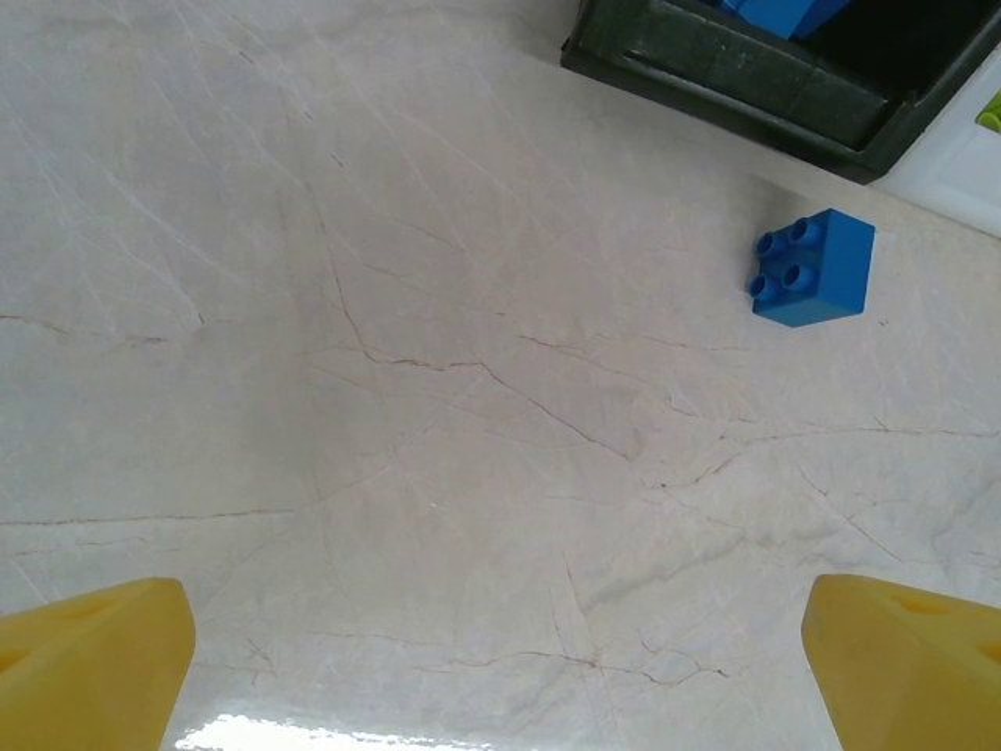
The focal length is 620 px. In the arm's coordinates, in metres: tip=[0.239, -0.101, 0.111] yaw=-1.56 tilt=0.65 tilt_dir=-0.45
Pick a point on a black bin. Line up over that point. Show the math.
Black bin: at (751, 63)
Spot straight below the gripper: (391, 534)
Error right in the picture ≈ 0.097 m
Error up in the picture ≈ 0.138 m
Picture right, in the arm's axes = (cos(yaw), sin(yaw)) = (cos(-1.56), sin(-1.56)) = (0.011, -1.000)
Picture up, in the arm's axes = (-sin(yaw), cos(yaw)) = (1.000, 0.011)
Move = error right × picture right + error up × picture up = 0.097 × (0.011, -1.000) + 0.138 × (1.000, 0.011) = (0.139, -0.095) m
New position = tip + move = (0.239, -0.101) + (0.139, -0.095) = (0.378, -0.196) m
Length of the move = √(0.139² + (-0.095)²) = 0.168 m
Lined up before moving (within 0.02 m)? 0.168 ≥ 0.02, so no
